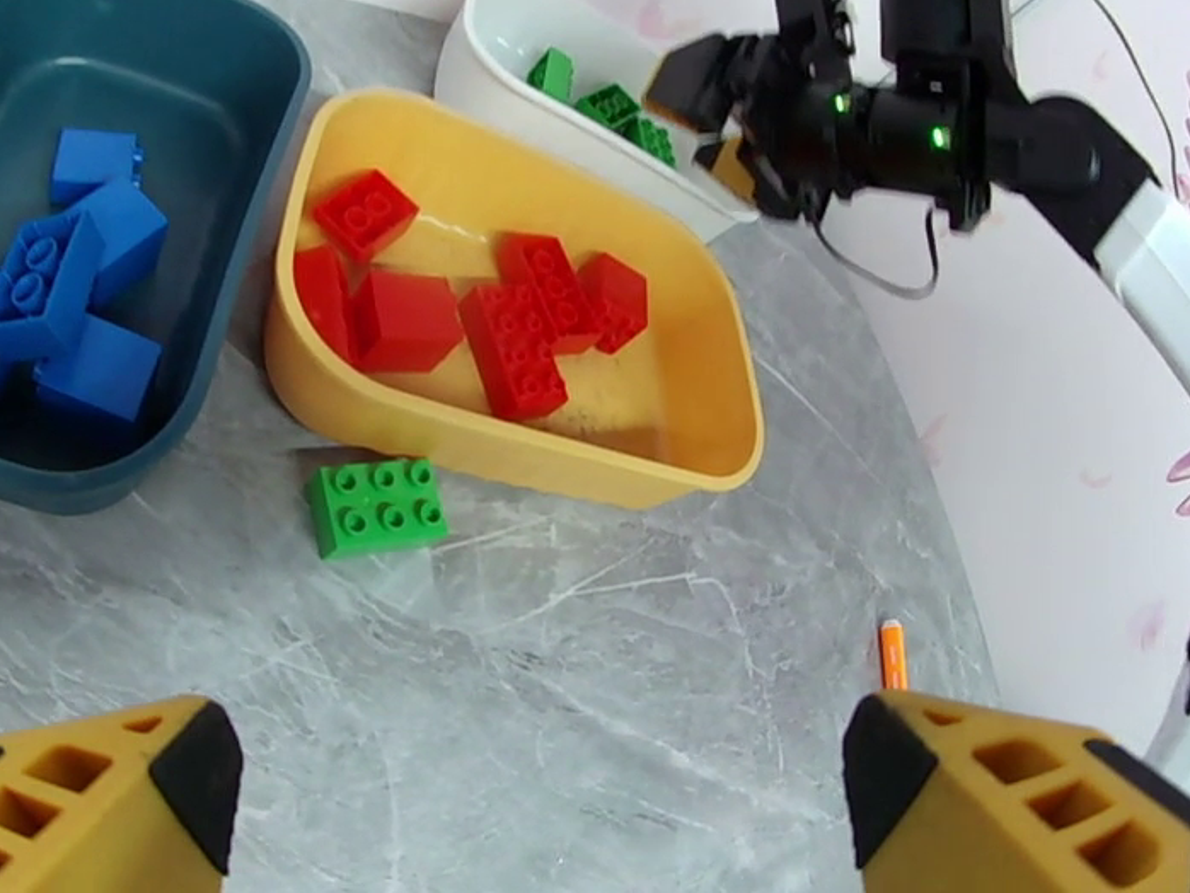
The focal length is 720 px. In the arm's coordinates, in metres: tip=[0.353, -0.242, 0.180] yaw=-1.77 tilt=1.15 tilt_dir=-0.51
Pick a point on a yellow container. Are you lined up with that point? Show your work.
Yellow container: pixel (449, 440)
Spot straight below the gripper: (269, 755)
Gap right in the picture: about 0.042 m
Gap up in the picture: about 0.121 m
Picture right, in the arm's axes = (cos(yaw), sin(yaw)) = (cos(-1.77), sin(-1.77)) = (-0.198, -0.980)
Picture up, in the arm's axes = (-sin(yaw), cos(yaw)) = (0.980, -0.198)
Move = gap right * picture right + gap up * picture up = 0.042 * (-0.198, -0.980) + 0.121 * (0.980, -0.198) = (0.110, -0.065) m
Target = tip + move = (0.353, -0.242) + (0.110, -0.065) = (0.463, -0.307) m
Distance to move = sqrt(0.110^2 + (-0.065)^2) = 0.128 m
Lined up (within 0.02 m)? 0.128 >= 0.02, so no
